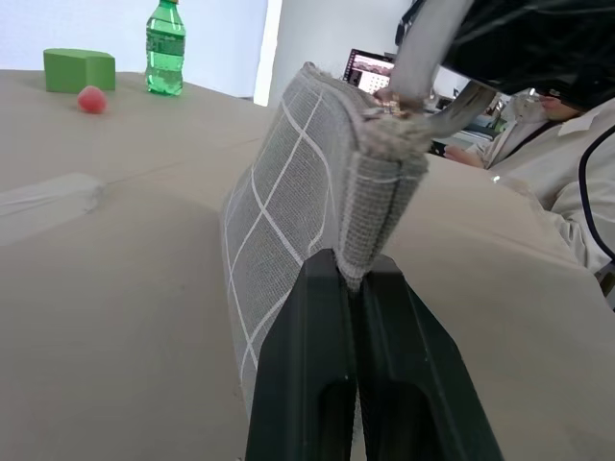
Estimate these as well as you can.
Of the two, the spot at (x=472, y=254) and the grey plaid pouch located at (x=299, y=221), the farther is the spot at (x=472, y=254).
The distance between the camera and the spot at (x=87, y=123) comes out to 429 mm.
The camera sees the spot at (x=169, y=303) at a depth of 190 mm.
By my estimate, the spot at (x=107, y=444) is 122 mm from the camera.
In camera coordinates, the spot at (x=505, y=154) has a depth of 1024 mm.
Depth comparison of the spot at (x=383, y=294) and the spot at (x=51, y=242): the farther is the spot at (x=51, y=242).
